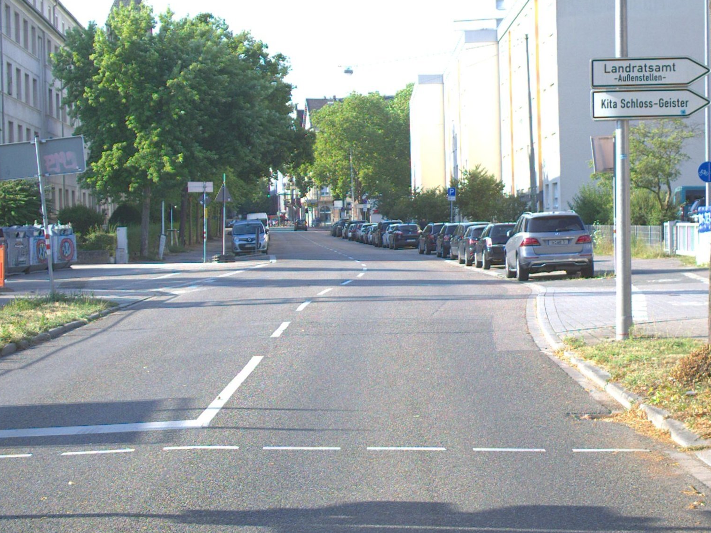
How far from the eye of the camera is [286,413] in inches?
507

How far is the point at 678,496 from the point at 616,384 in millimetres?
5861

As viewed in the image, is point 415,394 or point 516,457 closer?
point 516,457

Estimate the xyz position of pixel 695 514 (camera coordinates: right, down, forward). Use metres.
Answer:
(1.82, 1.32, 8.59)

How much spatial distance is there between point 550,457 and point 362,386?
4.45 meters

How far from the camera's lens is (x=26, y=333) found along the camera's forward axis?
21963 mm

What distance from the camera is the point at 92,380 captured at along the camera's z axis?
16.3 meters

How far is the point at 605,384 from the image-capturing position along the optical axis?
15.1m

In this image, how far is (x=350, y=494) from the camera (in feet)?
30.3

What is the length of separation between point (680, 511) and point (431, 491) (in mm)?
1462

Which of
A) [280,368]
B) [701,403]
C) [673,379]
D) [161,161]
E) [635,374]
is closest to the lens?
[701,403]

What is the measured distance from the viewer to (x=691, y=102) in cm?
1875

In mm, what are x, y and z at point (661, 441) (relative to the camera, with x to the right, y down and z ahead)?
(2183, 1241, 11464)

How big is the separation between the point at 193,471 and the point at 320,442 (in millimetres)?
1613

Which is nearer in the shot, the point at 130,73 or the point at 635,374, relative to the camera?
the point at 635,374

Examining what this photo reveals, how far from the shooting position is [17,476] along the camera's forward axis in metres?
10.2

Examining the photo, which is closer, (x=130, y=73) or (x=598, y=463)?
(x=598, y=463)

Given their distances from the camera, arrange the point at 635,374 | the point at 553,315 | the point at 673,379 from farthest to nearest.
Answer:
the point at 553,315 → the point at 635,374 → the point at 673,379

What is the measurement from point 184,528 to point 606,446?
3976 millimetres

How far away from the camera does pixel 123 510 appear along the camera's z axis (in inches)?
343

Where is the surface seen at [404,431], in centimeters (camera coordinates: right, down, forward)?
(36, 121, 1187)

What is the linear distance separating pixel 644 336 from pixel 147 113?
50752mm

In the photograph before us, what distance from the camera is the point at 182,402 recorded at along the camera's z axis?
45.6ft
